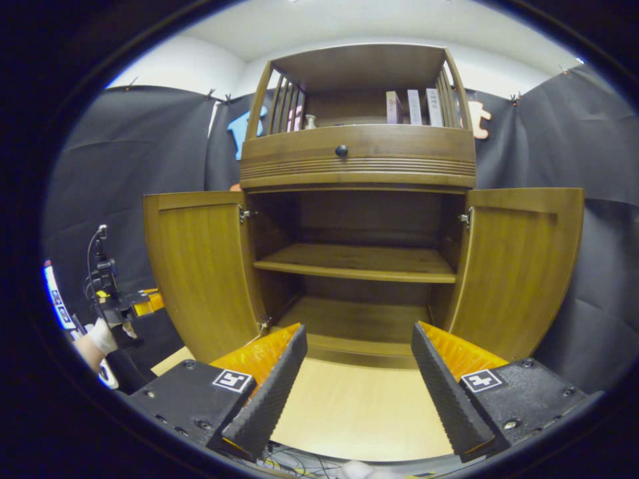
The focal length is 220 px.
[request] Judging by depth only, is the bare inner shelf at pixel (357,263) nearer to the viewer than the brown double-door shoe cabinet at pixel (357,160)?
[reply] No
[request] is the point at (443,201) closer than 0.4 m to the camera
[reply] No
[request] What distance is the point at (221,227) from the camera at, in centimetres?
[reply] 45.4 cm or so.
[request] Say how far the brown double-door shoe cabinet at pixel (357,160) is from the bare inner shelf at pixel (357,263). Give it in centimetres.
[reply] Around 30.1 cm.
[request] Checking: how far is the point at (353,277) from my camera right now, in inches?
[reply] Approximately 18.9 in.
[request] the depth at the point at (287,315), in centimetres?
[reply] Approximately 77.8 cm.
